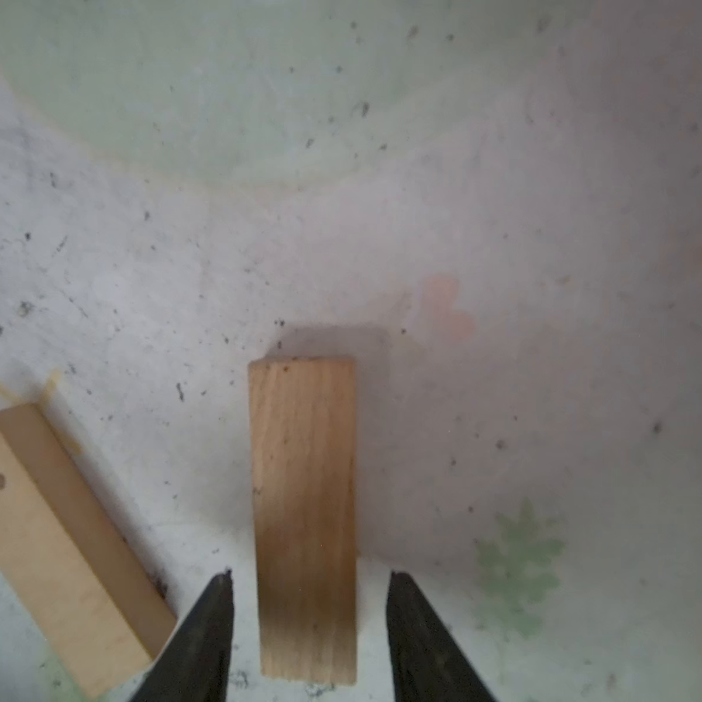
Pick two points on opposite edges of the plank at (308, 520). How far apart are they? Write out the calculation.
Real size ~ 2.4 cm
Edges: (254, 522), (354, 520)
Apparent size = sqrt((354 - 254)**2 + (522 - 520)**2) = 100 px
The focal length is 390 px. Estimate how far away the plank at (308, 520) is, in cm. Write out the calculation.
Distance from the camera = focal length * real size / apparent size = 390 * 2.4 / 100 = 9.4 cm
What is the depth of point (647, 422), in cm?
9.3
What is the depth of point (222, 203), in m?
0.10
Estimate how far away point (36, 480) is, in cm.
10.3
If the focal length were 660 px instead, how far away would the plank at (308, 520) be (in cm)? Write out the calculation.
Distance from the camera = focal length * real size / apparent size = 660 * 2.4 / 100 = 15.8 cm
